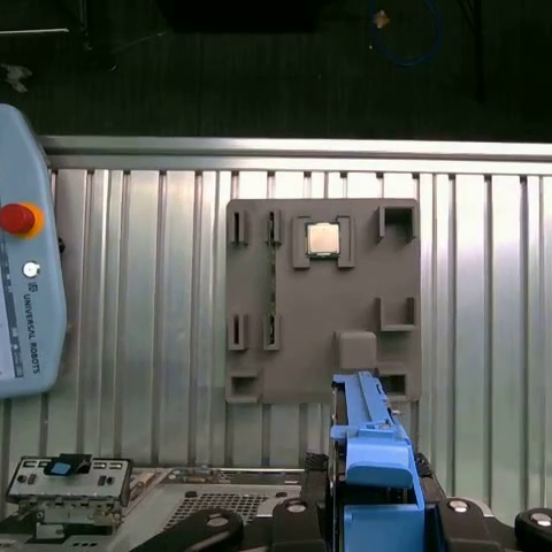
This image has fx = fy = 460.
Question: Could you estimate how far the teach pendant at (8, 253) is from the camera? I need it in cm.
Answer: 45.1

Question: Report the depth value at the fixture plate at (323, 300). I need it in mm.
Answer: 481

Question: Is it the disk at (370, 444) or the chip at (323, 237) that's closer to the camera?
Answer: disk

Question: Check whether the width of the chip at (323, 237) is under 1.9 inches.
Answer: yep

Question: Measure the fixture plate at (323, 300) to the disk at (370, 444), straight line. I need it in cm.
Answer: 35.6

